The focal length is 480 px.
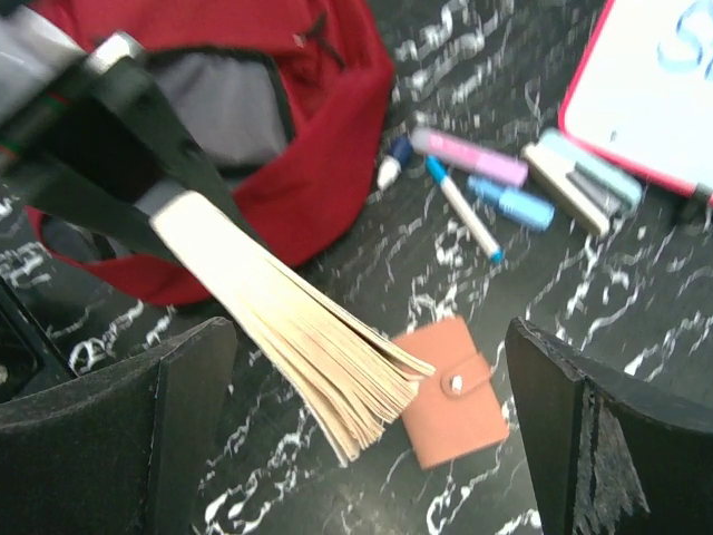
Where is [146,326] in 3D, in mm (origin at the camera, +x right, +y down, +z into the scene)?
(-200, 56, 478)

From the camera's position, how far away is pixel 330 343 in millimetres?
193

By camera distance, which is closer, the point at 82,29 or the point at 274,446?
the point at 274,446

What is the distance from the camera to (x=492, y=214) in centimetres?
44.1

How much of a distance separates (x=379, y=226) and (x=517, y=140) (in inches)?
6.28

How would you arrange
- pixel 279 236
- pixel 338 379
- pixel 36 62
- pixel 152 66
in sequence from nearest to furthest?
pixel 36 62 < pixel 338 379 < pixel 279 236 < pixel 152 66

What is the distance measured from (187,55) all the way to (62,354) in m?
0.311

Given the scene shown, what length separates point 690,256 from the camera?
392mm

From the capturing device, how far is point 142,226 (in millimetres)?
238

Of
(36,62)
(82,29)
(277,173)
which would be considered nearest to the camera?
(36,62)

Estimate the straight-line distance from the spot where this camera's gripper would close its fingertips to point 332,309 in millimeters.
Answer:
50

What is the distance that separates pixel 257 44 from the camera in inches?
19.05

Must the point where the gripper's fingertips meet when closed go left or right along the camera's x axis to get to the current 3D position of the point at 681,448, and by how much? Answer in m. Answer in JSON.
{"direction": "right", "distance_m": 0.037}

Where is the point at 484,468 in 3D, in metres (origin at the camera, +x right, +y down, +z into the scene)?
(0.102, 0.160, 0.374)

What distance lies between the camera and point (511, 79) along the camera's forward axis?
0.485 m

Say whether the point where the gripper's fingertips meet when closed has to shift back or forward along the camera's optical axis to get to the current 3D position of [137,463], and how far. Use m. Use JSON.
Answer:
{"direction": "back", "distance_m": 0.055}

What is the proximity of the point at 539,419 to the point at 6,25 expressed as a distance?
18.2cm

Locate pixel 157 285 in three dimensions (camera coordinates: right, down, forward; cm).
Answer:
(-16.6, 1.6, 41.9)

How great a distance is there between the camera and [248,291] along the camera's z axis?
0.194 meters

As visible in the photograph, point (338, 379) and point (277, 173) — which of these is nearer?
point (338, 379)

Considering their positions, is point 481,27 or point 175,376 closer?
point 175,376

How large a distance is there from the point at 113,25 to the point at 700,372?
63.7 centimetres

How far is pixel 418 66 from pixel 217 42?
0.208m

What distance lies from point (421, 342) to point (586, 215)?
0.178m

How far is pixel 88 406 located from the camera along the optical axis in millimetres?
83

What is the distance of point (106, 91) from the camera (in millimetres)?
200

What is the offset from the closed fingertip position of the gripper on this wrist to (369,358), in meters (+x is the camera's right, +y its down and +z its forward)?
(0.002, 0.018, 0.046)
